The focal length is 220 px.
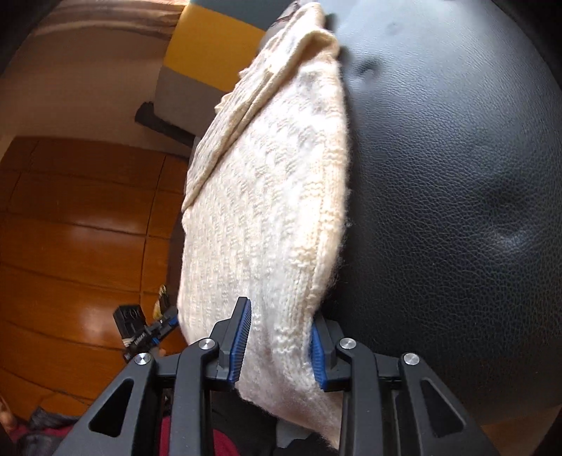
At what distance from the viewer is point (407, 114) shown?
87 millimetres

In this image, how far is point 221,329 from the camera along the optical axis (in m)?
0.088

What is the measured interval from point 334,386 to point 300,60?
25.3 centimetres

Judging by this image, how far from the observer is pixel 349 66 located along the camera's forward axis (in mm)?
122

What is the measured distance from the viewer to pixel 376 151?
10.5 cm

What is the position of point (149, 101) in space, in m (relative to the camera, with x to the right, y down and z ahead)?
(-0.880, -0.997, 1.059)

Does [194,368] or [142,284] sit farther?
[142,284]

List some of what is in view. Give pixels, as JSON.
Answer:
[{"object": "wooden floor", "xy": [77, 224]}]

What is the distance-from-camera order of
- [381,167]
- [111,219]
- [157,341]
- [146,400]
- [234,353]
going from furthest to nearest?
[111,219] > [157,341] > [381,167] > [234,353] > [146,400]

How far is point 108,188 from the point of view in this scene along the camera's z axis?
4.089ft

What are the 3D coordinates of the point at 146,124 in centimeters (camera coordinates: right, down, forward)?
(-87.7, -81.1, 109.3)

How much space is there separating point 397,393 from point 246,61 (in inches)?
44.26

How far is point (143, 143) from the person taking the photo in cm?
142.4

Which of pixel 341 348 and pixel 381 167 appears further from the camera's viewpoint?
pixel 381 167

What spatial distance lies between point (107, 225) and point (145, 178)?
497mm

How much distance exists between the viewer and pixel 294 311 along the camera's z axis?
97mm

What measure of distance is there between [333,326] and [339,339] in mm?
10

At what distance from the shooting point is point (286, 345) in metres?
0.097
